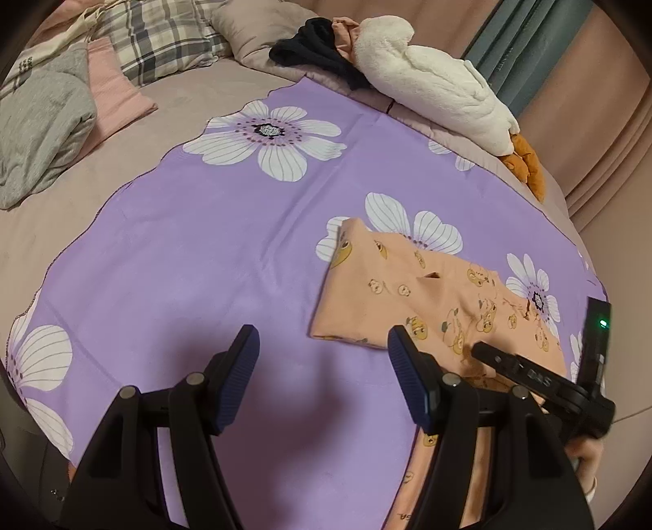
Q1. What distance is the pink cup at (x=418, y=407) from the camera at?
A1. The camera can't see the pink cup from here.

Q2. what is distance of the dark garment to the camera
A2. Roughly 43.0 centimeters.

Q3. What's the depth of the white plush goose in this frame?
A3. 38.1 centimeters.

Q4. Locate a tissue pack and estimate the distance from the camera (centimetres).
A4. There isn't a tissue pack in this view.

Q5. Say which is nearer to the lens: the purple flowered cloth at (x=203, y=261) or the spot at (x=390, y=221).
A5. It's the purple flowered cloth at (x=203, y=261).

